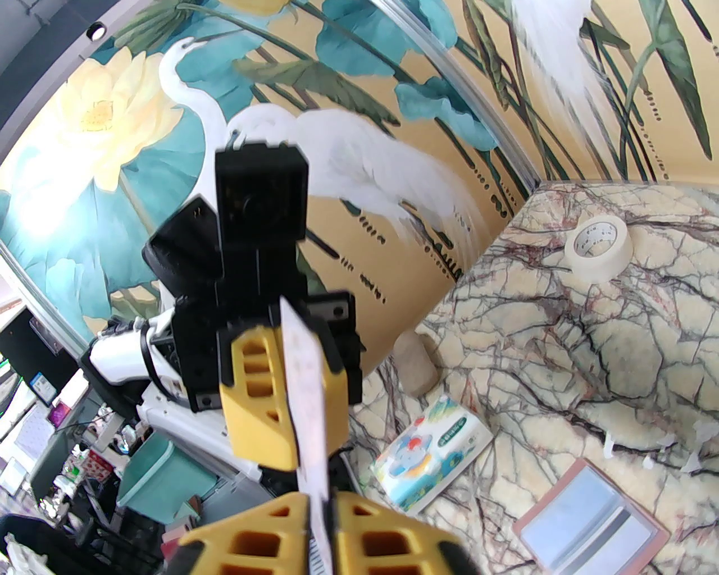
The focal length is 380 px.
[request] Tell me which of the spot at pixel [121, 101] and the spot at pixel [476, 121] is more distant from the lens.
[reply] spot at pixel [476, 121]
[request] Nearer to camera: the spot at pixel [244, 246], or the spot at pixel [380, 167]?
[reply] spot at pixel [244, 246]
[request] Does the spot at pixel [500, 44] lie farther from the camera than the spot at pixel [177, 341]?
[reply] yes
[request] If I drew a straight line from the spot at pixel [121, 101] to the spot at pixel [244, 246], how long would it be (centimeters)? Leave out the unit.
[reply] 67.6
[request] Tell me the distance from the viewpoint to the spot at pixel [97, 402]. Report lengths in centimeters. Leave out the unit.
[reply] 74.7
[request] Find the real distance, not the image one, between the spot at pixel [476, 121] and the spot at pixel [380, 167]. Report lengths in centimeters. Leave out the unit.
[reply] 27.8
